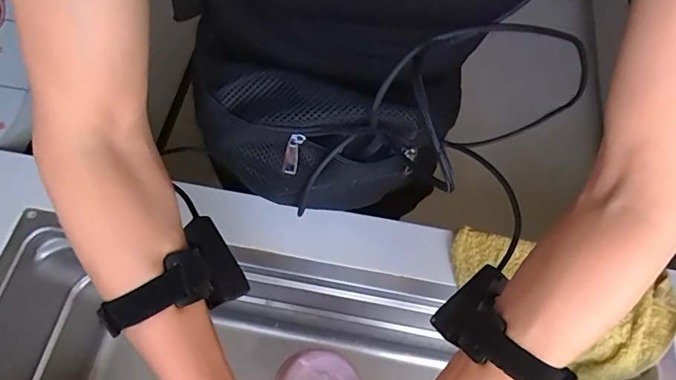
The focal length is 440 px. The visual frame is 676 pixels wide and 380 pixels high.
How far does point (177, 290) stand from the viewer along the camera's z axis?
287 mm

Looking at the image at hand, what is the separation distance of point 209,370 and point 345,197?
0.662 feet

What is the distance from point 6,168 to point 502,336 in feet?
1.755

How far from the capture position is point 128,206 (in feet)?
0.909

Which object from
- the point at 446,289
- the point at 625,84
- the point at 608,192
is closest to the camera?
the point at 625,84

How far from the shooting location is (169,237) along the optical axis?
0.968 ft

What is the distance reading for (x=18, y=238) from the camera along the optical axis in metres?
0.462

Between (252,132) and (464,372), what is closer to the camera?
(464,372)

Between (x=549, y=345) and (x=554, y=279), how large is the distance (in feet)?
0.138

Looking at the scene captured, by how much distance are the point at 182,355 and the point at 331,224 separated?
25.3 cm

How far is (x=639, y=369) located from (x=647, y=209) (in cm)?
28.0

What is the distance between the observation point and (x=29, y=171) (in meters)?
0.501

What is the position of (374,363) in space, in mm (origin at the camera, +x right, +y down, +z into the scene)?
(57, 270, 691)

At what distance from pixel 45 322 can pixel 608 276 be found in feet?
1.826

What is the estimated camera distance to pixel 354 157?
37.9cm

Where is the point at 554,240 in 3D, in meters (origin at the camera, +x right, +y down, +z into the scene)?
(0.143, 0.034, 0.293)

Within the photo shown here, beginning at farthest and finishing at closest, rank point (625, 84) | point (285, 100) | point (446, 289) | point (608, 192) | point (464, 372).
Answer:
point (446, 289) → point (285, 100) → point (464, 372) → point (608, 192) → point (625, 84)

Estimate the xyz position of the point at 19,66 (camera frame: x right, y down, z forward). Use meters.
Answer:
(-0.395, -0.153, 0.552)

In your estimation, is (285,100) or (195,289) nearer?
(195,289)

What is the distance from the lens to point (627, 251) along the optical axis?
257mm

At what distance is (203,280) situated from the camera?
303 millimetres

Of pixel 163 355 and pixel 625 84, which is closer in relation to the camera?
pixel 625 84

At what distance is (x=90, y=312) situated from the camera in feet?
1.885
